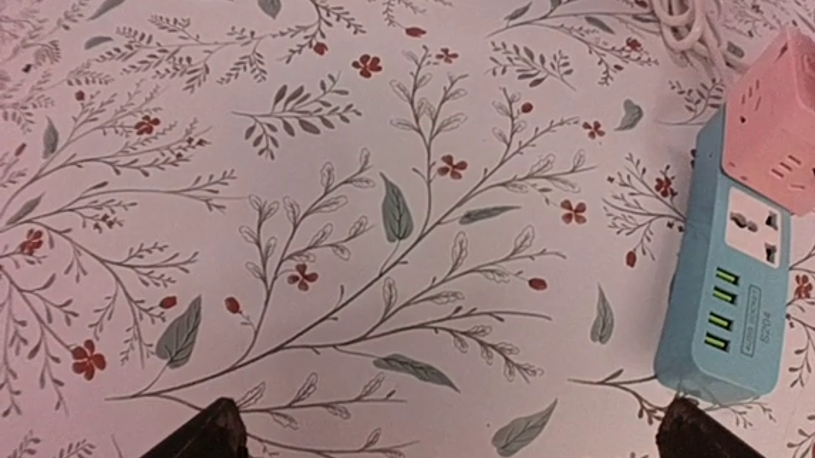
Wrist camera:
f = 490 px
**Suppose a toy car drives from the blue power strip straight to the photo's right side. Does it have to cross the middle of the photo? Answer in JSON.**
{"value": "no"}

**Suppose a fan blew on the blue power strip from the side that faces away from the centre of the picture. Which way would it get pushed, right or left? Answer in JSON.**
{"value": "left"}

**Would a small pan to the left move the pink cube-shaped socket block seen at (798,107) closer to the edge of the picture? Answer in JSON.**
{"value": "yes"}

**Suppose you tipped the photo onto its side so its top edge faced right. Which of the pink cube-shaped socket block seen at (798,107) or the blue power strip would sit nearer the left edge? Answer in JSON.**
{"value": "the blue power strip"}

